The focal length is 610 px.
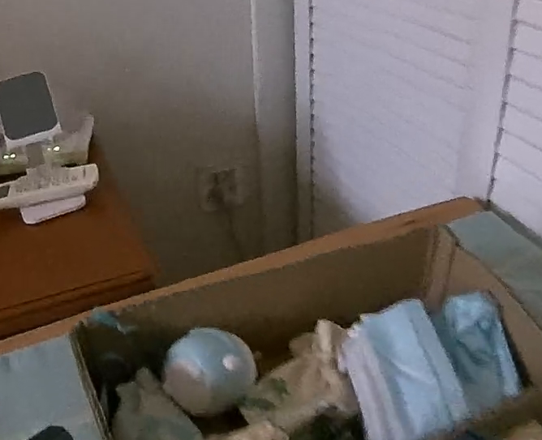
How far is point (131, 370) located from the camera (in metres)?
0.319

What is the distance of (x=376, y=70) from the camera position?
2.415ft

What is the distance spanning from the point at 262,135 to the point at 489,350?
0.747 metres

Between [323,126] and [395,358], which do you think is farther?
[323,126]

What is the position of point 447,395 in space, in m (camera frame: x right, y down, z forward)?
(0.085, 0.083, 0.273)

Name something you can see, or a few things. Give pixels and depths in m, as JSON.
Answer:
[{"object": "pale blue ball toy", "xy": [208, 370], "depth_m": 0.292}]

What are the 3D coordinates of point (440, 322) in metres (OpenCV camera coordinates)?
(0.092, 0.055, 0.317)

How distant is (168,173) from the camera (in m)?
0.982

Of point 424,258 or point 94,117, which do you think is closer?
point 424,258

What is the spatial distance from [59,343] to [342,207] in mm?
611

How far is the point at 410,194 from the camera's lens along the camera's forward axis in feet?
2.425

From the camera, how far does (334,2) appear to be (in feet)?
2.598

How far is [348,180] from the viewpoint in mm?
885

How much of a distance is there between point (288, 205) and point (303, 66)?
268mm

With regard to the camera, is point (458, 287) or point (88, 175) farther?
point (88, 175)

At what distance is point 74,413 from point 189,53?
2.211 feet

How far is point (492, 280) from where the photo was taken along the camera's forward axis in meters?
0.324

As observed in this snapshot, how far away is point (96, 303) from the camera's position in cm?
53.6
